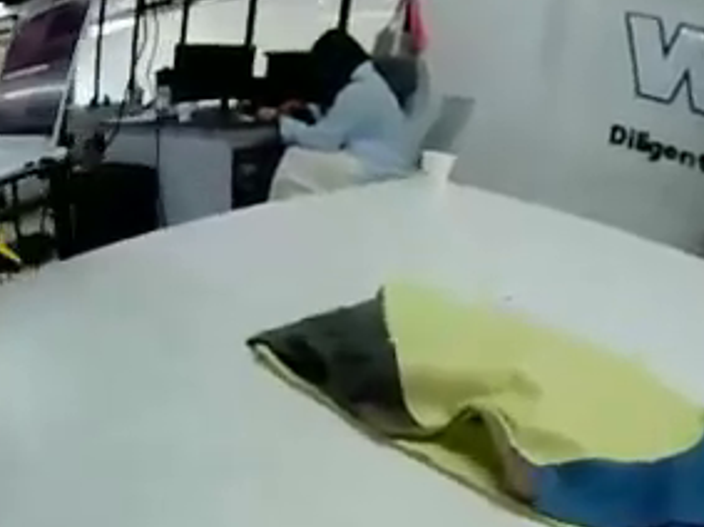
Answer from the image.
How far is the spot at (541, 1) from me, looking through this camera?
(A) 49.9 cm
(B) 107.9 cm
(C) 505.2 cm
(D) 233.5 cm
(D) 233.5 cm

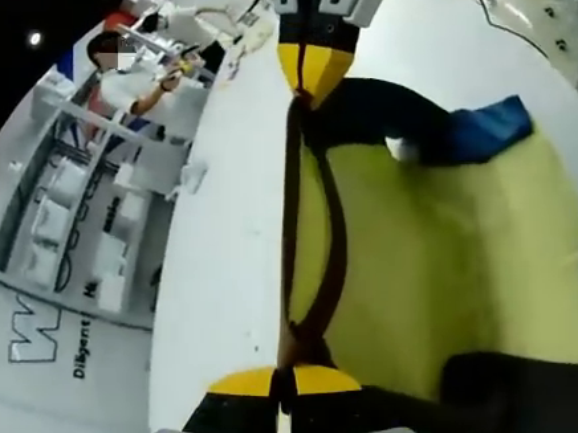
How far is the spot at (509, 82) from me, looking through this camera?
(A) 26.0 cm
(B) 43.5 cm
(A) 26.0 cm

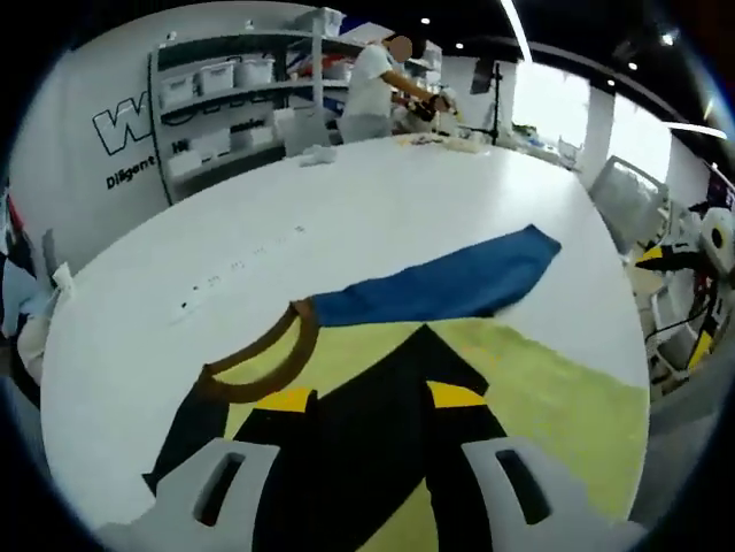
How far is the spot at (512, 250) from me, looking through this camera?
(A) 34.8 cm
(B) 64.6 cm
(A) 34.8 cm

